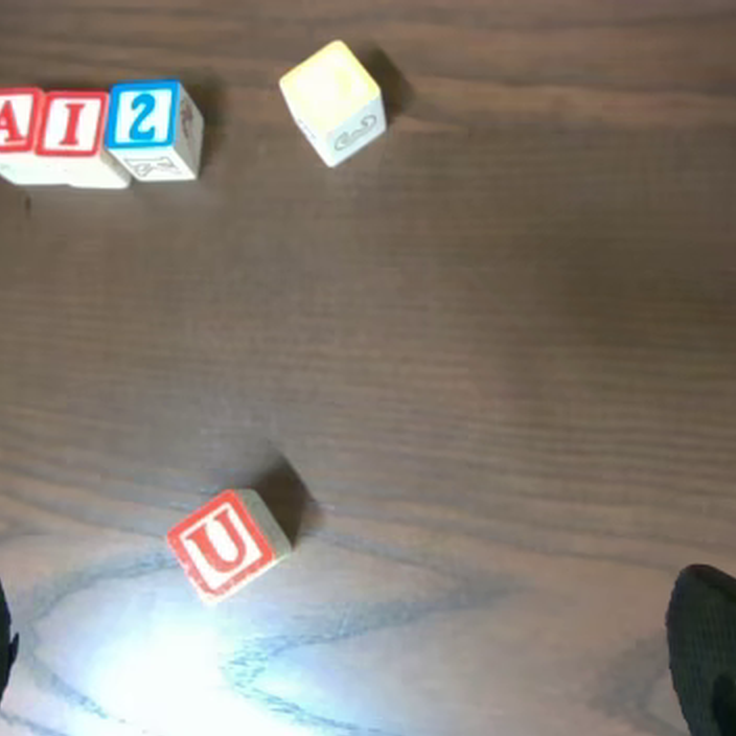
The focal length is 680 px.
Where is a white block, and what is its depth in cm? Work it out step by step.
Location: (155, 126)
Edge pixels: (154, 82), (154, 180)
Apparent span = 180 - 82 = 98 px
Physical span ≈ 4.0 cm
Distance from the camera = focal length · physical span / apparent span = 680 · 4.0 / 98 = 27.8 cm
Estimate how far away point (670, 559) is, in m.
0.24
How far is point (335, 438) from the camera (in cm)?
26.9
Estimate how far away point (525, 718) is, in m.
0.24
